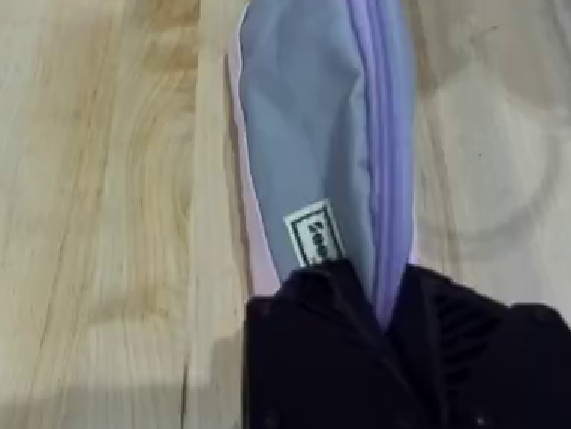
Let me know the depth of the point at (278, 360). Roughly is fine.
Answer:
12 centimeters
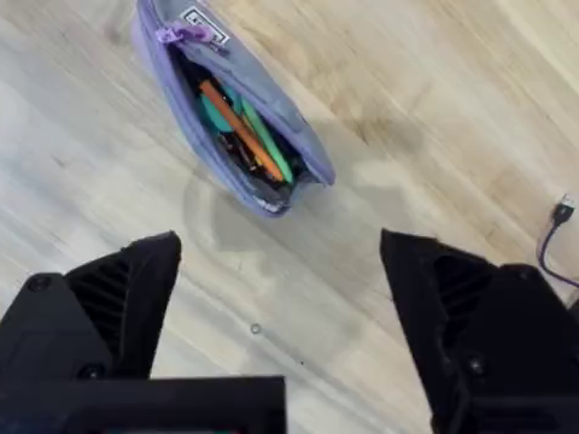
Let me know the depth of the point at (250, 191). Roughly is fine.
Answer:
37 centimeters
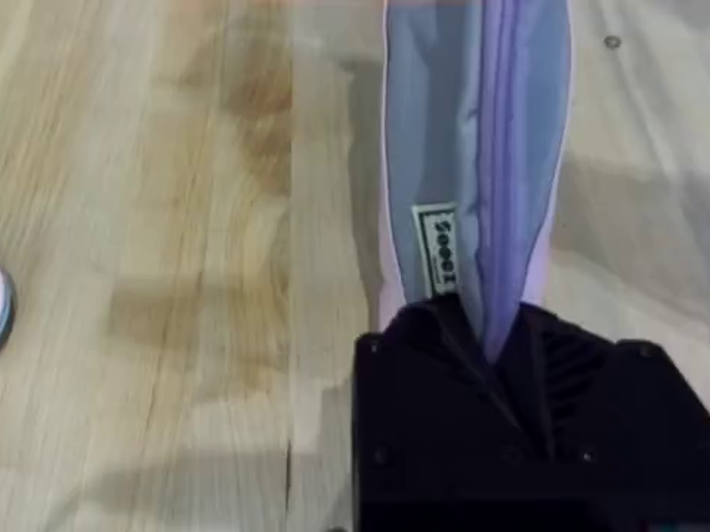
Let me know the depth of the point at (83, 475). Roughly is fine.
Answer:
24 centimeters
